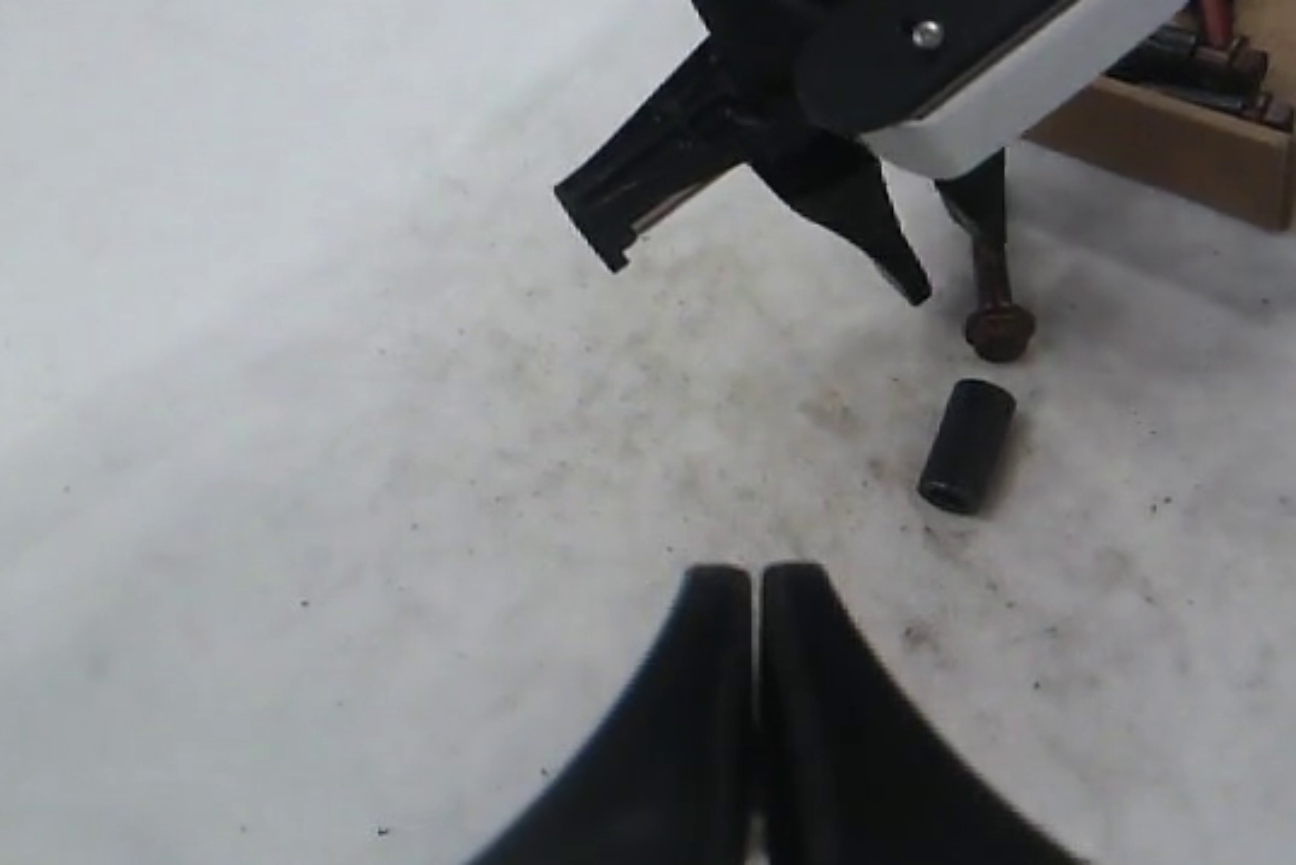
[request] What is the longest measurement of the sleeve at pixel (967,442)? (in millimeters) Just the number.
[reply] 37
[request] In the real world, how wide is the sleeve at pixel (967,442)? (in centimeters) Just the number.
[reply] 1.9
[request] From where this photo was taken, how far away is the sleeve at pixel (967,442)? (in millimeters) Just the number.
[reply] 320
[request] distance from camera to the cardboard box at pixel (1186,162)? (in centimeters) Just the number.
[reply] 34.5
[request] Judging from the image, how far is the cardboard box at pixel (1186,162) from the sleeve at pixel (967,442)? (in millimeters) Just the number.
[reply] 107
